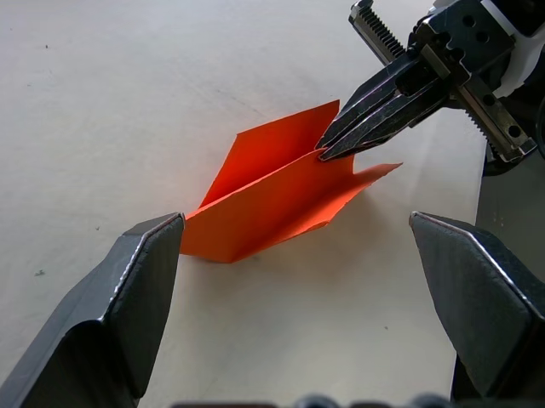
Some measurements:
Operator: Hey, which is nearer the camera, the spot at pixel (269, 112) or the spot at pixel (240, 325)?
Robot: The spot at pixel (240, 325)
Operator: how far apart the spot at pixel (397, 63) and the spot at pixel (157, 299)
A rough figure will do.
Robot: About 17 cm
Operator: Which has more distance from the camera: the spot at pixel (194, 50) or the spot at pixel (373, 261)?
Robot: The spot at pixel (194, 50)
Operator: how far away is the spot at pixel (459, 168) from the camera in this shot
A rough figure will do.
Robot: About 27 cm
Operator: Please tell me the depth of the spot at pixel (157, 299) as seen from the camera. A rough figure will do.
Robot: About 8 cm
